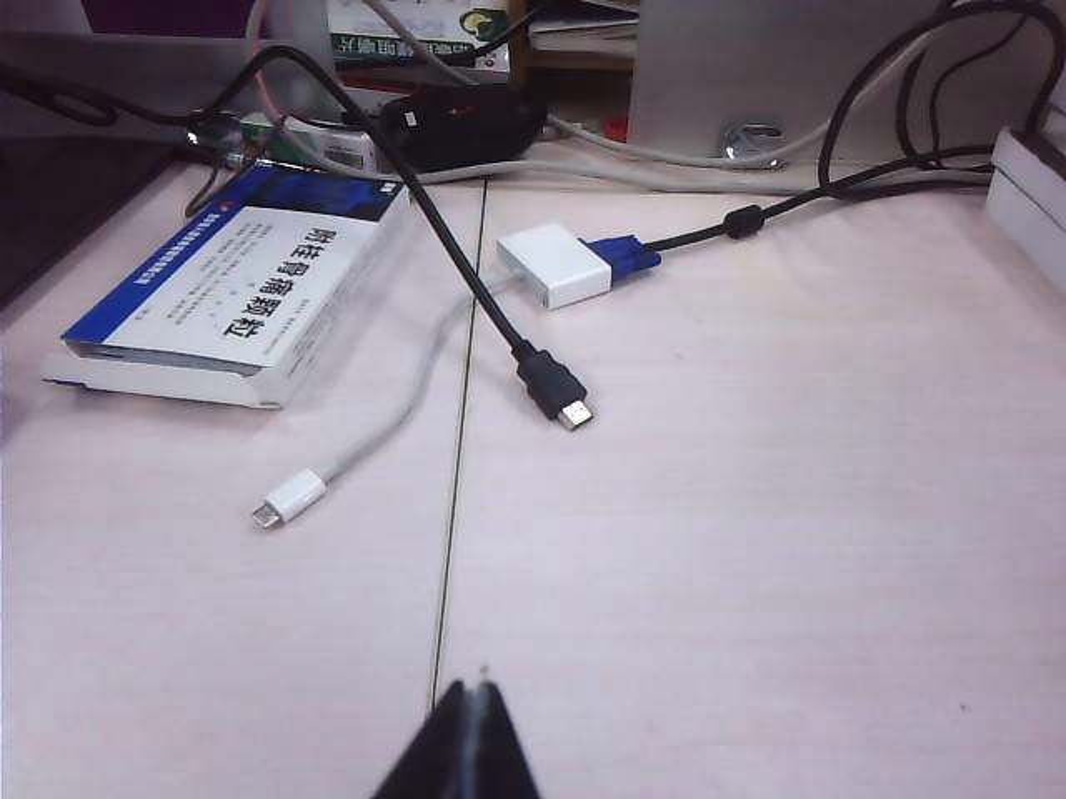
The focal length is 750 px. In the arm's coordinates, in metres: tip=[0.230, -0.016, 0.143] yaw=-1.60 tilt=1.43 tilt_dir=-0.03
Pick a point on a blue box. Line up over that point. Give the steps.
Blue box: at (235, 283)
Going straight down, the gripper lands: below the image
Offset right in the image: about -0.141 m
Offset up in the image: about 0.268 m
Image right, in the arm's axes = (cos(yaw), sin(yaw)) = (cos(-1.60), sin(-1.60)) = (-0.029, -1.000)
Image up, in the arm's axes = (-sin(yaw), cos(yaw)) = (1.000, -0.029)
Move = offset right * image right + offset up * image up = -0.141 * (-0.029, -1.000) + 0.268 * (1.000, -0.029) = (0.272, 0.133) m
New position = tip + move = (0.230, -0.016) + (0.272, 0.133) = (0.502, 0.117) m
Length of the move = sqrt(0.272^2 + 0.133^2) = 0.303 m
Already lined up (within 0.02 m)? 0.303 >= 0.02, so no
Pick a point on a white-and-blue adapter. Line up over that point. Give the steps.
White-and-blue adapter: at (567, 262)
Going straight down, the gripper lands: below the image
Offset right in the image: about 0.017 m
Offset up in the image: about 0.312 m
Image right, in the arm's axes = (cos(yaw), sin(yaw)) = (cos(-1.60), sin(-1.60)) = (-0.029, -1.000)
Image up, in the arm's axes = (-sin(yaw), cos(yaw)) = (1.000, -0.029)
Move = offset right * image right + offset up * image up = 0.017 * (-0.029, -1.000) + 0.312 * (1.000, -0.029) = (0.312, -0.026) m
New position = tip + move = (0.230, -0.016) + (0.312, -0.026) = (0.542, -0.042) m
Length of the move = sqrt(0.312^2 + (-0.026)^2) = 0.313 m
Already lined up (within 0.02 m)? 0.313 >= 0.02, so no
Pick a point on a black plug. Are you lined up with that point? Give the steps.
Black plug: at (558, 392)
Going straight down, the gripper lands: below the image
Offset right in the image: about 0.013 m
Offset up in the image: about 0.206 m
Image right, in the arm's axes = (cos(yaw), sin(yaw)) = (cos(-1.60), sin(-1.60)) = (-0.029, -1.000)
Image up, in the arm's axes = (-sin(yaw), cos(yaw)) = (1.000, -0.029)
Move = offset right * image right + offset up * image up = 0.013 * (-0.029, -1.000) + 0.206 * (1.000, -0.029) = (0.206, -0.019) m
New position = tip + move = (0.230, -0.016) + (0.206, -0.019) = (0.436, -0.035) m
Length of the move = sqrt(0.206^2 + (-0.019)^2) = 0.207 m
Lined up (within 0.02 m)? 0.207 >= 0.02, so no
